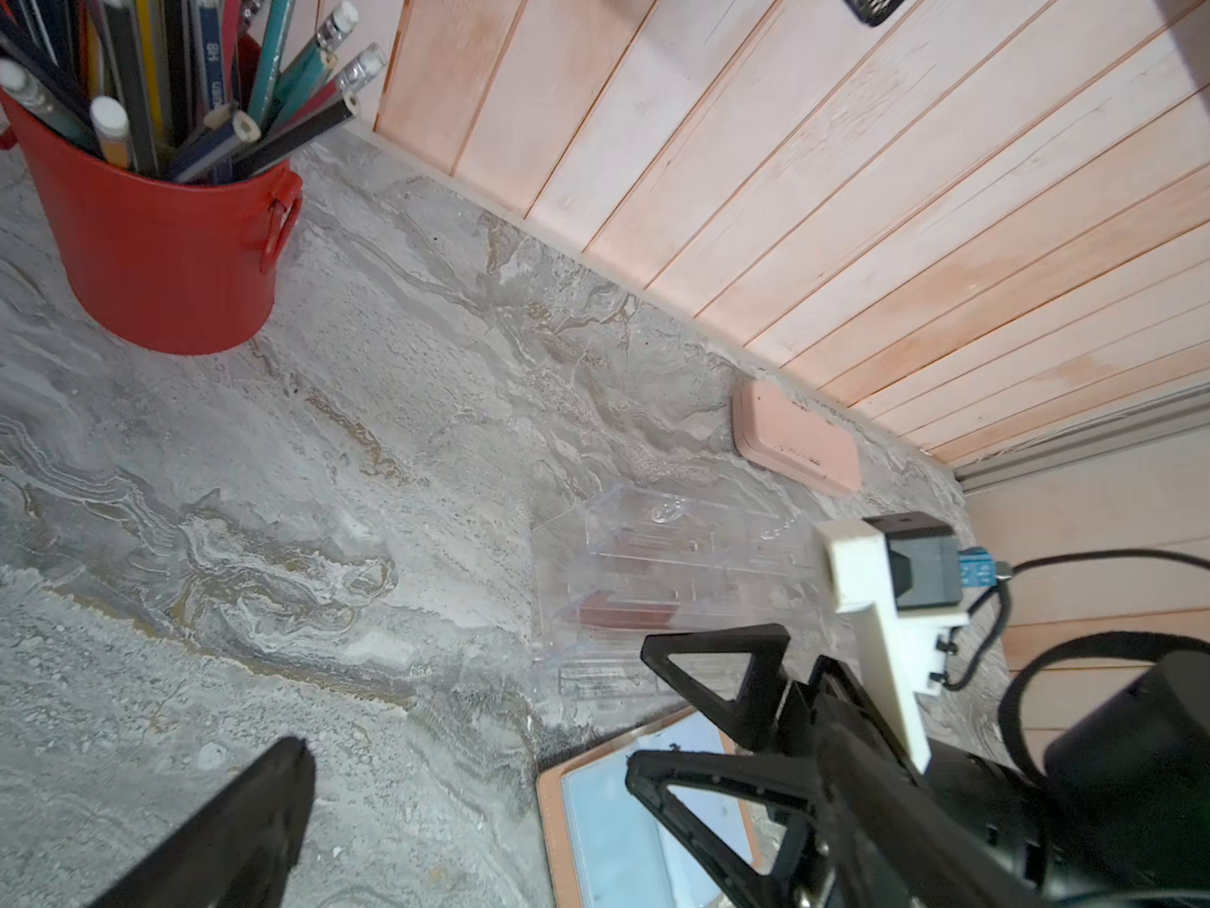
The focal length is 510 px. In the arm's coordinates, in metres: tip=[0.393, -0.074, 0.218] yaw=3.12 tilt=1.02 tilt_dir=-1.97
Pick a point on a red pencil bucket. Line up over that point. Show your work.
Red pencil bucket: pixel (162, 235)
Where the gripper would land: (353, 734)
Error right in the image ≈ -0.114 m
Error up in the image ≈ 0.163 m
Image right, in the arm's axes = (cos(yaw), sin(yaw)) = (cos(3.12), sin(3.12)) = (-1.000, 0.022)
Image up, in the arm's axes = (-sin(yaw), cos(yaw)) = (-0.022, -1.000)
Move = error right × image right + error up × image up = -0.114 × (-1.000, 0.022) + 0.163 × (-0.022, -1.000) = (0.110, -0.166) m
Target = tip + move = (0.393, -0.074) + (0.110, -0.166) = (0.503, -0.240) m
Length of the move = √(0.110² + (-0.166)²) = 0.199 m
Lined up before moving (within 0.02 m)? 0.199 ≥ 0.02, so no
